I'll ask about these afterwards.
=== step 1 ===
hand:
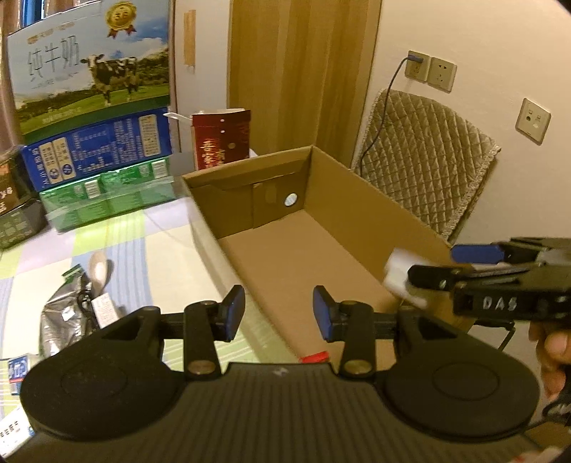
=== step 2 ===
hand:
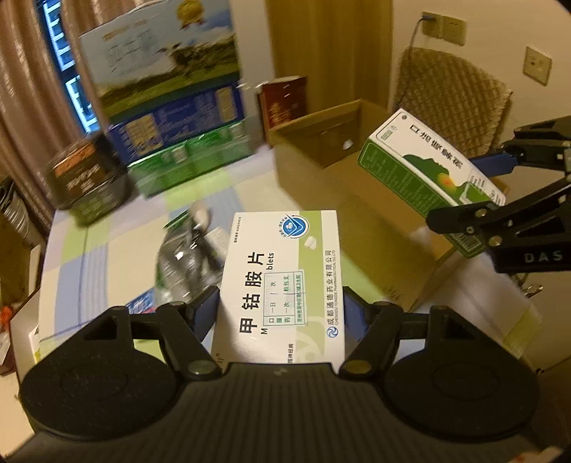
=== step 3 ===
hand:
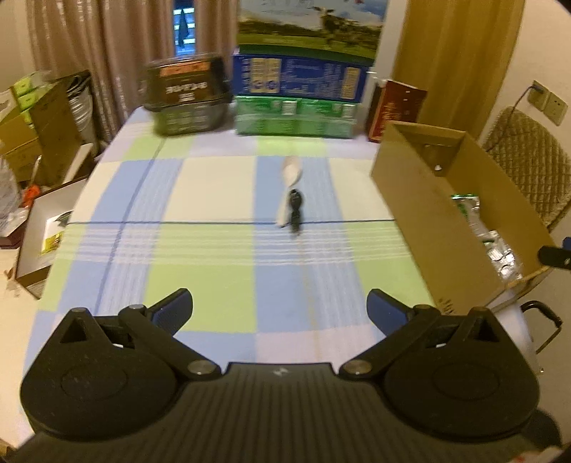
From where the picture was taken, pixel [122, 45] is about 102.4 cm away.
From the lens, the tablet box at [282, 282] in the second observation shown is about 14.2 cm away.
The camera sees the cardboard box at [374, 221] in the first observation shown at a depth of 34.8 cm.
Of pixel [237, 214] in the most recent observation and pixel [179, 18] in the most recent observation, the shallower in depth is pixel [237, 214] in the most recent observation.
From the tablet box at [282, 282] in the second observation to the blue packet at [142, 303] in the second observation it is 30.0 cm.
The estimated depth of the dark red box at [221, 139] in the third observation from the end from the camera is 42.2 cm.
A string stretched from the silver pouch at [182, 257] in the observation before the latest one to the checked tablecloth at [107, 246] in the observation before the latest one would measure 21.0 cm.
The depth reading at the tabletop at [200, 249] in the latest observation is 36.6 cm.
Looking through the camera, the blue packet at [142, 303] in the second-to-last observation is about 34.5 cm away.
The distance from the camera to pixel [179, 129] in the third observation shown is 53.6 cm.
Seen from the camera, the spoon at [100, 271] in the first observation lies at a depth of 32.7 cm.
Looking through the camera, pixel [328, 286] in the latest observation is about 34.5 cm away.
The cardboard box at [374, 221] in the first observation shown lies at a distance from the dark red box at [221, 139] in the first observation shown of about 27.5 cm.
